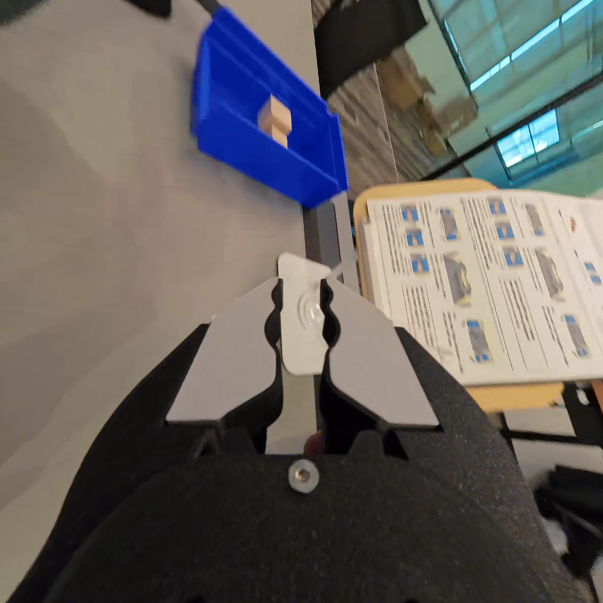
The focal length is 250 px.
How far from the camera would you say pixel [64, 73] is? -> It's about 12.4 in away.
Which of the two, pixel [92, 274] or pixel [398, 80], is further from the camera? -> Pixel [398, 80] is the more distant one.
If you measured straight from pixel [47, 439] to pixel [65, 249] with a ruler, what would you get? -> Around 7.4 in, point to point.
Compute the depth of pixel [392, 319] in camera coordinates. -> Depth: 13.7 in.
Would you say pixel [497, 4] is behind pixel [65, 249], depth-wise, from the camera's view? -> yes
Depth reading at pixel [47, 439]? -> About 9.0 in.
